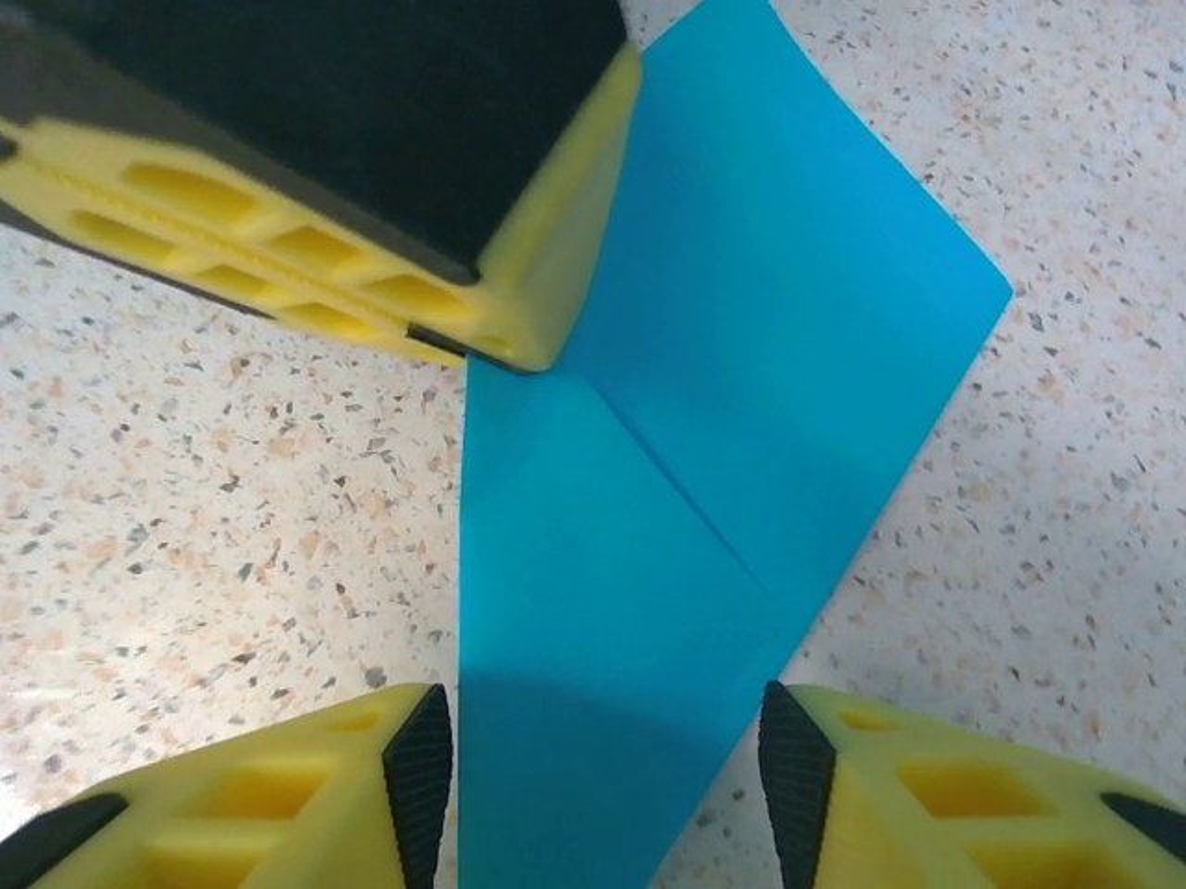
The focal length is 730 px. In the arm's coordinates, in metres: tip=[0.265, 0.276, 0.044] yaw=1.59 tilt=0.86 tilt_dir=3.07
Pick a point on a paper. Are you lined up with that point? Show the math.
Paper: at (673, 495)
Going straight down, the gripper lands at: (584, 730)
Offset right in the picture ≈ 0.017 m
Offset up in the picture ≈ 0.043 m
Picture right, in the arm's axes = (cos(yaw), sin(yaw)) = (cos(1.59), sin(1.59)) = (-0.019, 1.000)
Picture up, in the arm's axes = (-sin(yaw), cos(yaw)) = (-1.000, -0.019)
Move = offset right × picture right + offset up × picture up = 0.017 × (-0.019, 1.000) + 0.043 × (-1.000, -0.019) = (-0.043, 0.016) m
Goal = tip + move = (0.265, 0.276) + (-0.043, 0.016) = (0.222, 0.292) m
Length of the move = √((-0.043)² + 0.016²) = 0.046 m
Lined up (within 0.02 m)? 0.046 ≥ 0.02, so no
